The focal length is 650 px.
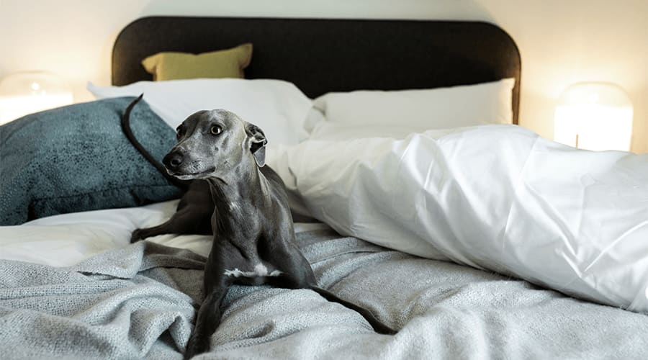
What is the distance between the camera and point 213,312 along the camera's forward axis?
1.32 metres

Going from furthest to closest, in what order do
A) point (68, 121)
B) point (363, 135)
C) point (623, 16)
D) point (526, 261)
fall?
point (623, 16) → point (363, 135) → point (68, 121) → point (526, 261)

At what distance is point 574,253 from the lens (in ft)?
4.23

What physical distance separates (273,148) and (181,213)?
411 millimetres

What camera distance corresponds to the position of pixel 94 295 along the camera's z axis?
1288 mm

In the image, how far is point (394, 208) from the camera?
5.23 ft

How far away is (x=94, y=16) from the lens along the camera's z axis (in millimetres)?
3051

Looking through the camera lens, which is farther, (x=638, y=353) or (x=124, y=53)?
(x=124, y=53)

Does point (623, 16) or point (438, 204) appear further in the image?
point (623, 16)

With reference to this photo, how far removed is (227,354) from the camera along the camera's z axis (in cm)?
104

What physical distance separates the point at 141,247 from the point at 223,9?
1807 mm

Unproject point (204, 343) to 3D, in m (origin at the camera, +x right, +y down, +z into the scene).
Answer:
(-0.22, 0.30, 1.18)

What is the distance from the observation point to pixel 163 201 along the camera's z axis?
2.13 metres

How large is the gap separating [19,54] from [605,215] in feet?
8.85

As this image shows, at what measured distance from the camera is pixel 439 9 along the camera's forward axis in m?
3.12

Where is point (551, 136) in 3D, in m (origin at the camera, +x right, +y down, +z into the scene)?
(1.10, -0.21, 3.14)

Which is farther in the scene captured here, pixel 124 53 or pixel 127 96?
pixel 124 53

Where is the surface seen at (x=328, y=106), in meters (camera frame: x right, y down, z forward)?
(0.02, -0.31, 2.74)

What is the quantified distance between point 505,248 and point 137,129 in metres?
1.23

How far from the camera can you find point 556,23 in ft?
10.0

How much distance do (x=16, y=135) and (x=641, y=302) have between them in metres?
1.76

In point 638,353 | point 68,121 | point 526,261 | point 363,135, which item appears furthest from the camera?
point 363,135

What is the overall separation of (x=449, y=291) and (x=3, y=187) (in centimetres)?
128
